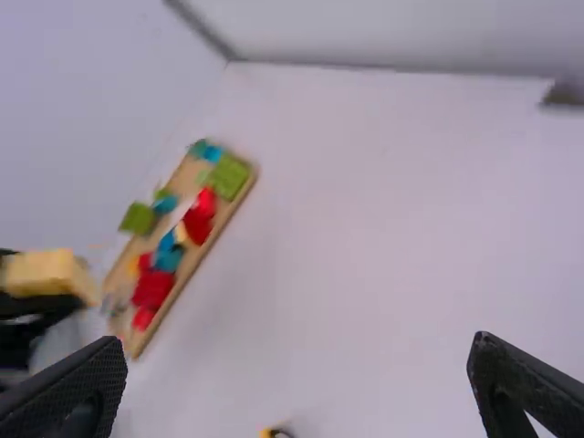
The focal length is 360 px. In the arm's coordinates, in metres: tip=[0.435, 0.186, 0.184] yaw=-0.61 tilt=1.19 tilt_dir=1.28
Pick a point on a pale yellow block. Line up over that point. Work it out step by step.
Pale yellow block: pixel (33, 273)
Going straight down, the gripper lands at: (507, 427)
Gap right in the picture ≈ -0.169 m
Gap up in the picture ≈ 0.070 m
Picture right, in the arm's axes = (cos(yaw), sin(yaw)) = (cos(-0.61), sin(-0.61)) = (0.820, -0.573)
Picture up, in the arm's axes = (-sin(yaw), cos(yaw)) = (0.573, 0.820)
Move = gap right × picture right + gap up × picture up = -0.169 × (0.820, -0.573) + 0.070 × (0.573, 0.820) = (-0.098, 0.154) m
Target = tip + move = (0.435, 0.186) + (-0.098, 0.154) = (0.337, 0.340) m
Length of the move = √((-0.098)² + 0.154²) = 0.183 m
Already lined up (within 0.02 m)? 0.183 ≥ 0.02, so no
